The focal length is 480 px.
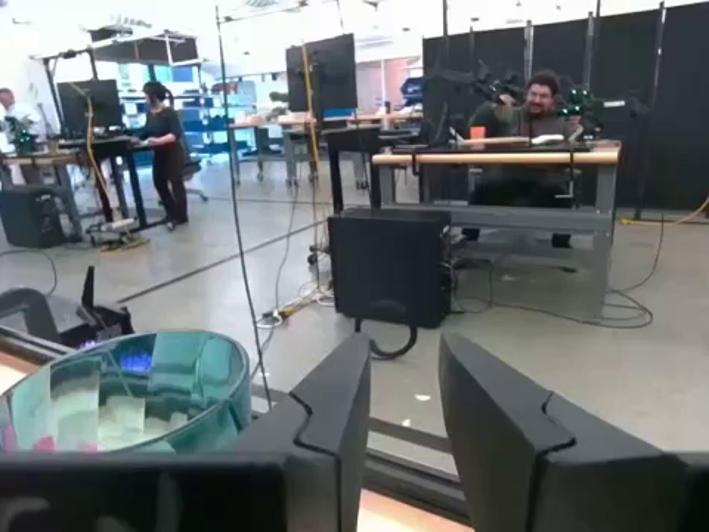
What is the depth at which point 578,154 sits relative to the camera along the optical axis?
2.242 meters

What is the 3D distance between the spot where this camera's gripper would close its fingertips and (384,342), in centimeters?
232.1

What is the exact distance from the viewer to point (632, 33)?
13.271ft

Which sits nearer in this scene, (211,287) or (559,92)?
(559,92)

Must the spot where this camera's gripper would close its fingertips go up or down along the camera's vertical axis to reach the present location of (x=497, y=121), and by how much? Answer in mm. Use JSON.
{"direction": "up", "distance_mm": 904}

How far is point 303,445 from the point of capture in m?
0.059

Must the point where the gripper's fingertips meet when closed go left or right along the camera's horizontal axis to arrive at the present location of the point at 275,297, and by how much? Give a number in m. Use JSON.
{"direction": "left", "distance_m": 0.508}

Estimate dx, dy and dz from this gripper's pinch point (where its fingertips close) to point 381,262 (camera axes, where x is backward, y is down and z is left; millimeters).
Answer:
(-2365, -38, -129)

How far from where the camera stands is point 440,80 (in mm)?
3093

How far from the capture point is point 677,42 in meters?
3.895

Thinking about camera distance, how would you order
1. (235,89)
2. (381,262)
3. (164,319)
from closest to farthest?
(381,262) → (164,319) → (235,89)

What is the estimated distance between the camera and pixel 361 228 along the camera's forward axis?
8.117ft

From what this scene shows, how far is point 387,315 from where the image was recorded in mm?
2550

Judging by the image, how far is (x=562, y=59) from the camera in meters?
4.385

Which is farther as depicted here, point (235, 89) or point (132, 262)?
point (235, 89)

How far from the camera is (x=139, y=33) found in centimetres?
516.0

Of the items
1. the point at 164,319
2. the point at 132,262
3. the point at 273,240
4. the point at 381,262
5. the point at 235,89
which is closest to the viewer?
the point at 381,262

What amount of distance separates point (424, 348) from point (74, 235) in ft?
12.743

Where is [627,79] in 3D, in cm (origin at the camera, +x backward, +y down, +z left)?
(-414.3, -164.3, -239.9)

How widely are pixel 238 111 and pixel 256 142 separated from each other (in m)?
0.378

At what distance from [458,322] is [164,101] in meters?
3.425

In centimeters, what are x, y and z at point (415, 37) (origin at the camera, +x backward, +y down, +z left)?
(-471.8, -224.4, -60.6)

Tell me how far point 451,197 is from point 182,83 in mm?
3790

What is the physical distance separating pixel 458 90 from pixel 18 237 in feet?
13.951

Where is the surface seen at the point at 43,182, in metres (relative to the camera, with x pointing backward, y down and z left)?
(-4.819, -0.826, 3.079)

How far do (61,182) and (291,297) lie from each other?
9.801ft

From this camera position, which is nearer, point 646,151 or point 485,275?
point 485,275
